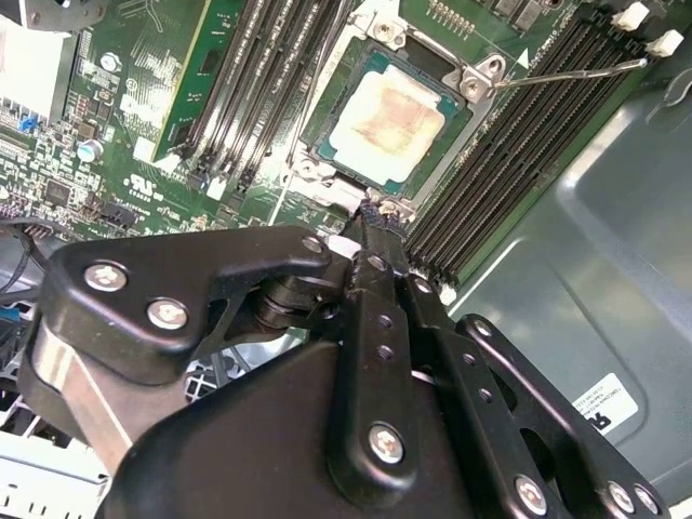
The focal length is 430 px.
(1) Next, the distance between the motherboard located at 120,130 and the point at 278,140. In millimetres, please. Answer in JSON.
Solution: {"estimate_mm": 76}
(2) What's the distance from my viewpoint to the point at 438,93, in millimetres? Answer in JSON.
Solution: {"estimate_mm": 191}
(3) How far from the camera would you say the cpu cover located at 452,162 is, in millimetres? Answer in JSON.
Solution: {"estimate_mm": 213}
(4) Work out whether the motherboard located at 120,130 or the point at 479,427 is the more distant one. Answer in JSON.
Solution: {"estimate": "motherboard located at 120,130"}
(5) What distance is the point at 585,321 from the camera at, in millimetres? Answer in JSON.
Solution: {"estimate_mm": 169}
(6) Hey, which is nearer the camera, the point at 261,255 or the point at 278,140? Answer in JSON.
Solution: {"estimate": "point at 261,255"}
